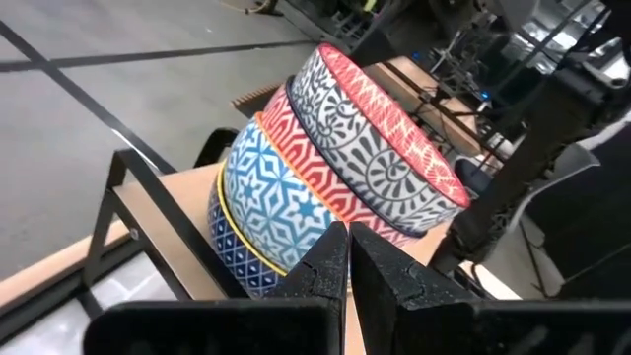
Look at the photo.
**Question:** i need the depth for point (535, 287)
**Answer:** approximately 2829mm

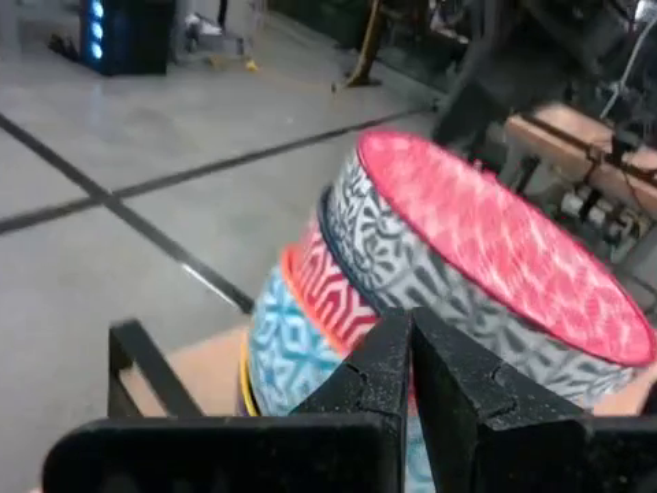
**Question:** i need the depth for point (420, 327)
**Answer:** approximately 91mm

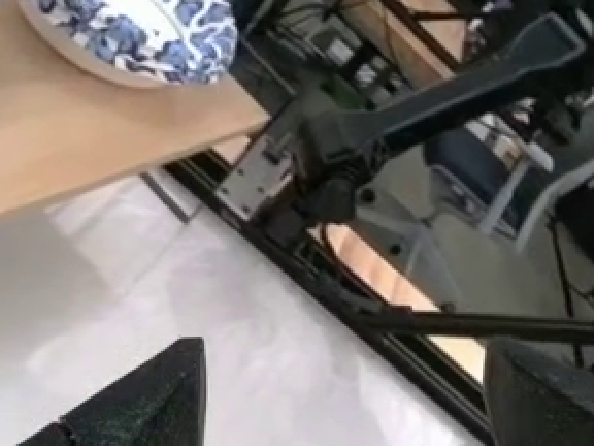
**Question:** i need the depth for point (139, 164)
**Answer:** approximately 439mm

